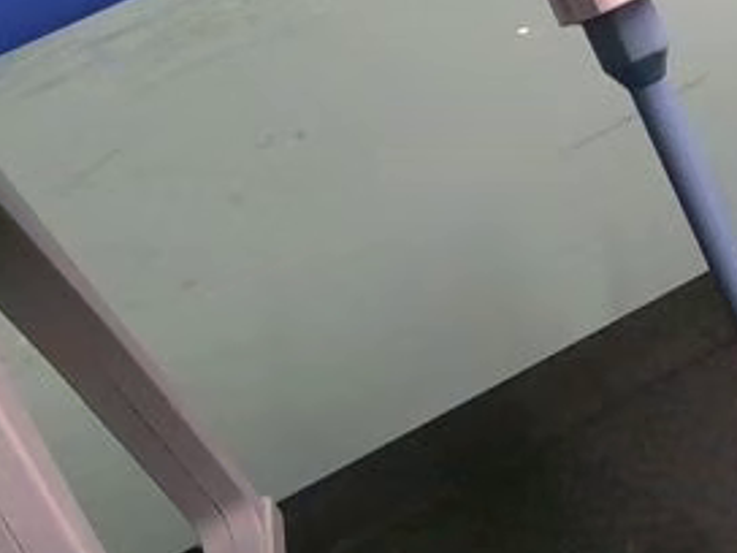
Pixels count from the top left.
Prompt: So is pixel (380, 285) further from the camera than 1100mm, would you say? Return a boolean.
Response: false

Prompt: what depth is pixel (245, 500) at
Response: 429mm

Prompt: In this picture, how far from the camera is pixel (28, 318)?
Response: 395mm

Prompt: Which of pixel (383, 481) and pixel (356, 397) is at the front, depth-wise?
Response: pixel (383, 481)

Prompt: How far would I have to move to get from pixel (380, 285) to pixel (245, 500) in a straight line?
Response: 329mm

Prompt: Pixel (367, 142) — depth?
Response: 703mm

